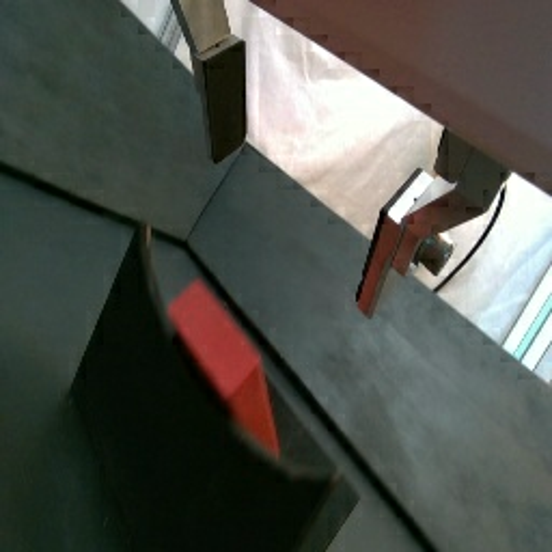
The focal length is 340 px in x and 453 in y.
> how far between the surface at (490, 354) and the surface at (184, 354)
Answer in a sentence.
The segment joining the surface at (490, 354) and the surface at (184, 354) has a length of 0.368 m.
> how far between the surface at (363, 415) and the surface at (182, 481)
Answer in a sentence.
The segment joining the surface at (363, 415) and the surface at (182, 481) has a length of 0.243 m.
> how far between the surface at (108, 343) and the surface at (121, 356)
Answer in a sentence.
The segment joining the surface at (108, 343) and the surface at (121, 356) has a length of 0.011 m.
